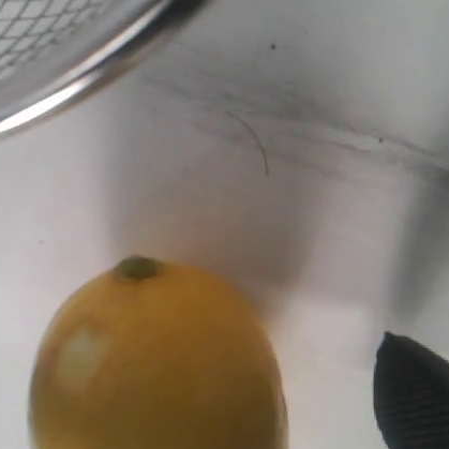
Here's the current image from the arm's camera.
Is the lemon seen at <158, 404> less than 5 centimetres from the gripper's fingertips?

Yes.

